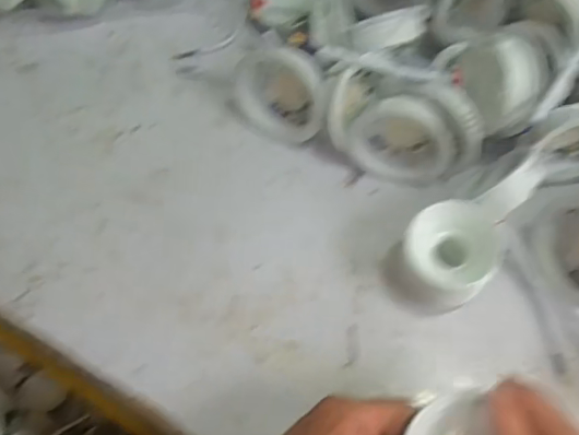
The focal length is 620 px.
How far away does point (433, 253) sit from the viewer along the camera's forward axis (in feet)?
1.279

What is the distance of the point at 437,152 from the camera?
421mm

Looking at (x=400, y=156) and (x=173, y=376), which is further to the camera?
(x=400, y=156)

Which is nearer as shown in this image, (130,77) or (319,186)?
(319,186)

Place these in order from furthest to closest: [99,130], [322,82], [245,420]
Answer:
[99,130]
[322,82]
[245,420]

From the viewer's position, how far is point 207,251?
0.437 m

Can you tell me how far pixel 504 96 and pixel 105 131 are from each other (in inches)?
11.53

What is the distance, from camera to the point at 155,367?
40.7 cm

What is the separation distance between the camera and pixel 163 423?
15.46 inches

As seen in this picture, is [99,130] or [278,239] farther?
[99,130]

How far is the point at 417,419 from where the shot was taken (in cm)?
31.7

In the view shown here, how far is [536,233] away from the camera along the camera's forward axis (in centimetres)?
42.2

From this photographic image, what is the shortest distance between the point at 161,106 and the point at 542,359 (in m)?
0.332

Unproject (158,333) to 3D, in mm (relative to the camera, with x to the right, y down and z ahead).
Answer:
(-86, 77, 417)

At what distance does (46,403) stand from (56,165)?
624mm

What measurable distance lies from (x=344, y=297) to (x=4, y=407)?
720 mm

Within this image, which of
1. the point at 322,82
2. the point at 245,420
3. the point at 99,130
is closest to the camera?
the point at 245,420

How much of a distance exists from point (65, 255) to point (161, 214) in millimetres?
71

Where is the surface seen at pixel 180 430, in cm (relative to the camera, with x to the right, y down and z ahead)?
(-6.7, 13.1, 38.9)

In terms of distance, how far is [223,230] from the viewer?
441 millimetres

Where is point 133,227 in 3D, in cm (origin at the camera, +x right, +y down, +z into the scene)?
(-11.0, 0.7, 44.8)

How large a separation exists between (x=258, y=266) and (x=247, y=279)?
0.039 feet

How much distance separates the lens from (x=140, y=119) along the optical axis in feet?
1.591
